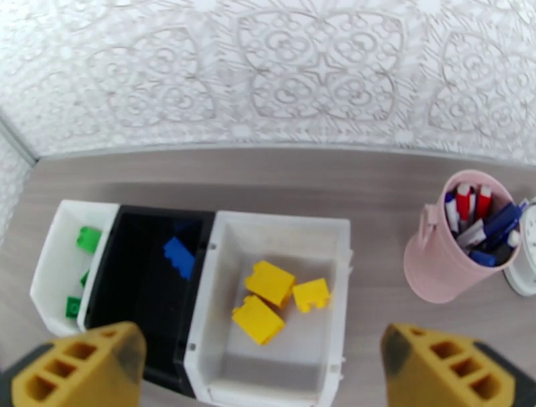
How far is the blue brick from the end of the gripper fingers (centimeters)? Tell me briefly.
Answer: 22.2 centimeters.
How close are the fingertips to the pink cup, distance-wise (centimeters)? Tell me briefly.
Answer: Close to 19.5 centimeters.
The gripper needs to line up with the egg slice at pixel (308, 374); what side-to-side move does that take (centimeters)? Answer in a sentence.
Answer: I can't tell, because I don't see any egg slice.
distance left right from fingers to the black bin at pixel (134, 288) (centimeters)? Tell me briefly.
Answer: Best guess: 15.7 centimeters to the left.
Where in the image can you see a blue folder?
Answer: This image doesn't seem to have a blue folder in it.
